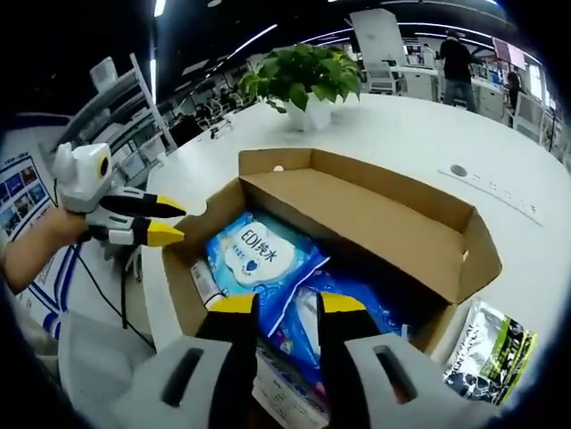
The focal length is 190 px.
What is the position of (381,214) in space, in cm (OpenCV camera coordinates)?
(10.6, 0.3, 19.1)

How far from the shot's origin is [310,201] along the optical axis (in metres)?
0.202

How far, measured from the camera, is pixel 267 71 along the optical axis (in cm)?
39.1

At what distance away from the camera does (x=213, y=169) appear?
593mm

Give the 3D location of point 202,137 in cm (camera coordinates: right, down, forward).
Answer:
(-61.9, -54.5, 121.4)

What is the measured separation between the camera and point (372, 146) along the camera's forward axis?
1.286ft

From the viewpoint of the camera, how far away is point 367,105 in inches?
25.36

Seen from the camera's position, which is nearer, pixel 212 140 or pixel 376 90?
pixel 212 140

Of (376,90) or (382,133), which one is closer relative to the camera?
(382,133)

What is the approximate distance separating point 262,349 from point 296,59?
582 mm

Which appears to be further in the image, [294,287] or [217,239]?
[217,239]

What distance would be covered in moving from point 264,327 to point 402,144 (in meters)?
0.453

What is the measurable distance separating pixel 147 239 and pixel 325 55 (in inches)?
23.01

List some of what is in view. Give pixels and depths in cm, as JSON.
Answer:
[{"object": "blue wipes pack", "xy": [259, 255], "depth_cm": 21.1}]

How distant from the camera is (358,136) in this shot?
0.449 m

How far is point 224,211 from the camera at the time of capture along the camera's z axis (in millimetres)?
273

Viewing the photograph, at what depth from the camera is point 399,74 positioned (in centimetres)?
196.2

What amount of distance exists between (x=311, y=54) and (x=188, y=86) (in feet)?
21.940
